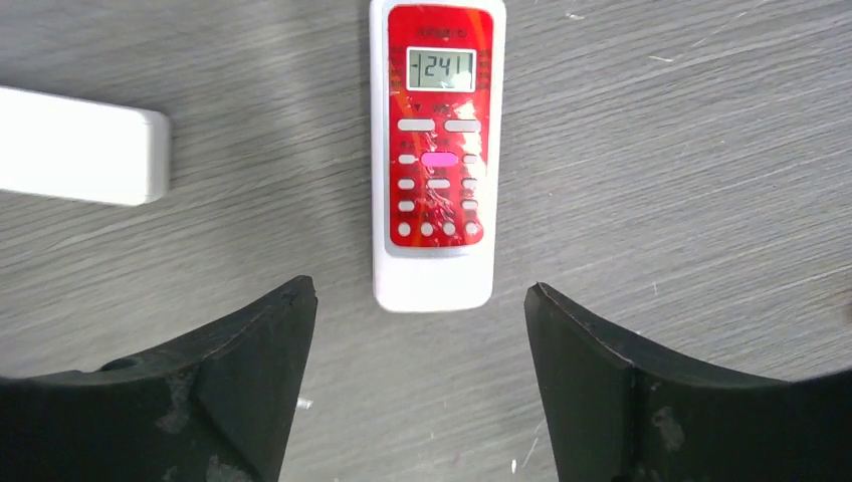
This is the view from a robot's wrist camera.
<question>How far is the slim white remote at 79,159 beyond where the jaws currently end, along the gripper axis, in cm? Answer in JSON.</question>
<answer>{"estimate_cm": 3.9}</answer>
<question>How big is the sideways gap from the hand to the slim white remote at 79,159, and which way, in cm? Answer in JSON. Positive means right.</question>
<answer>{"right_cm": -12.3}</answer>
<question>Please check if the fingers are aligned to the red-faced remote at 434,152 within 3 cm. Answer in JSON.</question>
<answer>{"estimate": true}</answer>
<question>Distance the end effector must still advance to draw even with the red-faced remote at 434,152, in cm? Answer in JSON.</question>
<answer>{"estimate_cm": 5.8}</answer>
